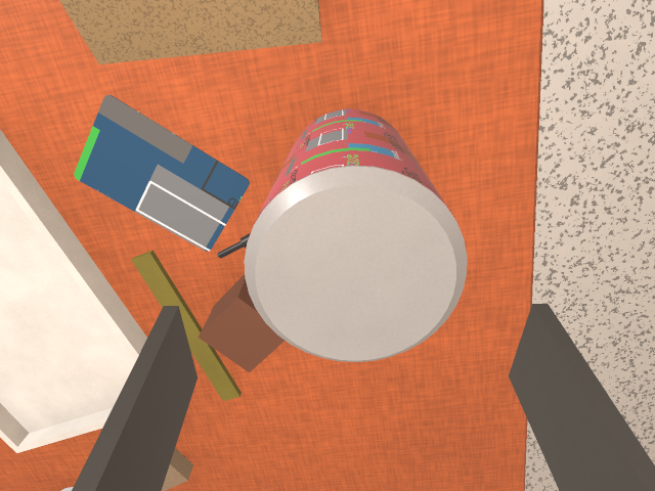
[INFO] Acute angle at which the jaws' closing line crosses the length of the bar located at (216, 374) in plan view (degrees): 69
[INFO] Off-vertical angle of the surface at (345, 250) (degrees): 90
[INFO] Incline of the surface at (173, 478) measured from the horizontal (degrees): 1
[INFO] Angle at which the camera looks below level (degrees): 65
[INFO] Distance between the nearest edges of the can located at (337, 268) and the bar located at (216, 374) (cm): 9.6
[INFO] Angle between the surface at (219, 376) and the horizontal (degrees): 1
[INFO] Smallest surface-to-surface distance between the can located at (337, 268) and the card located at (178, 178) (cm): 2.3
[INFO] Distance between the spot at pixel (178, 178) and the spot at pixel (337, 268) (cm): 15.1
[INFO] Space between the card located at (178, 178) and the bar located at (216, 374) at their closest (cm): 1.8
